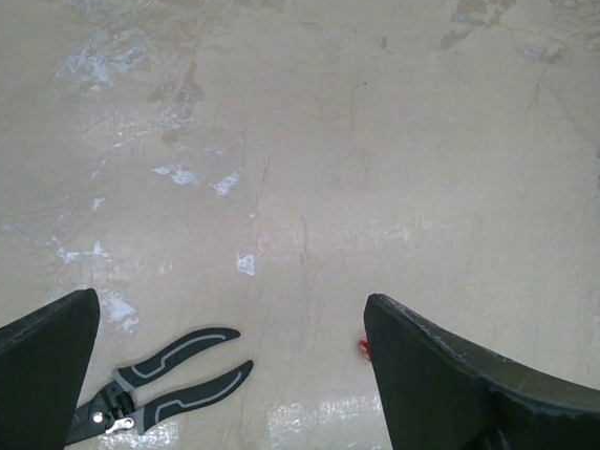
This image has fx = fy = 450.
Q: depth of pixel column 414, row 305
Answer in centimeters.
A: 40 cm
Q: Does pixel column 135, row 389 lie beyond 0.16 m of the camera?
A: Yes
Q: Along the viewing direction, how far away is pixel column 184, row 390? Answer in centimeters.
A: 35 cm
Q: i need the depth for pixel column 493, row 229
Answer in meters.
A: 0.42 m
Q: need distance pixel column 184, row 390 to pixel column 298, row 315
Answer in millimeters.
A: 111 mm
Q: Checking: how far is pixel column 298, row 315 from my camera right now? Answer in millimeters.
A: 384 mm
